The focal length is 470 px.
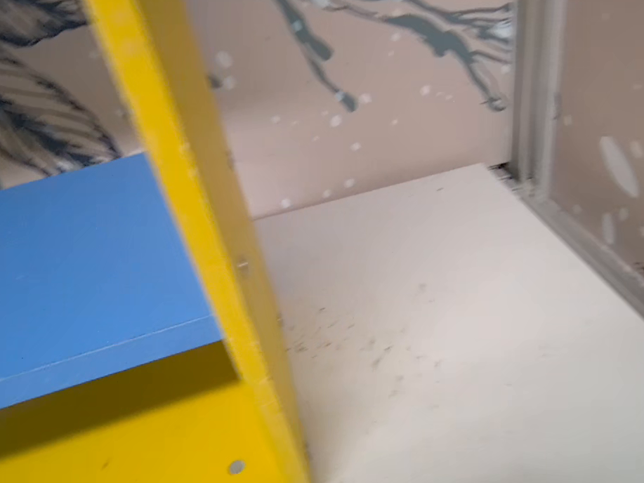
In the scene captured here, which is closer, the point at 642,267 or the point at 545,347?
the point at 545,347

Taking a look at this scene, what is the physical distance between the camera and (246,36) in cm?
50.2

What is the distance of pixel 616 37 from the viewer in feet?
1.299

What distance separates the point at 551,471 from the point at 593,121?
32.9cm

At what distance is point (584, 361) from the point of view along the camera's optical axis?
303 millimetres

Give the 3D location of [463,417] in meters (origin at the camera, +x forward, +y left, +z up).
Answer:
(0.288, -0.092, -0.107)

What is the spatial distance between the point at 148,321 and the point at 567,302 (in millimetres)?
306

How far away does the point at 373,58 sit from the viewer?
52.2 centimetres

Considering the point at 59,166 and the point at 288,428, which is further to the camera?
the point at 59,166

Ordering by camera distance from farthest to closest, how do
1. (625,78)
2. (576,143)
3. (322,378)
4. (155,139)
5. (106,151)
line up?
(106,151) → (576,143) → (625,78) → (322,378) → (155,139)

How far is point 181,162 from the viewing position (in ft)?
0.519

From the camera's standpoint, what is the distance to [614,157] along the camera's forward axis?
0.424 meters

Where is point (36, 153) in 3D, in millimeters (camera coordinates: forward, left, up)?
(529, 290, 80)

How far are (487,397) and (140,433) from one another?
234 mm

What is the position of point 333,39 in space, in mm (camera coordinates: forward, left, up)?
(511, -15, 188)

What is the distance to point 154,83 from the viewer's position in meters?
0.147

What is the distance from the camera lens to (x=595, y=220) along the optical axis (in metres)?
0.470

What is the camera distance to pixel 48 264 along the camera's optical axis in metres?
0.248

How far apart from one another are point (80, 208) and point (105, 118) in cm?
25.8

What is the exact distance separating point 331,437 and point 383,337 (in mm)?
93

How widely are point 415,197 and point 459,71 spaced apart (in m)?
0.137

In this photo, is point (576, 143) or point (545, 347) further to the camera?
point (576, 143)

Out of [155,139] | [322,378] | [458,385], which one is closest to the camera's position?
[155,139]
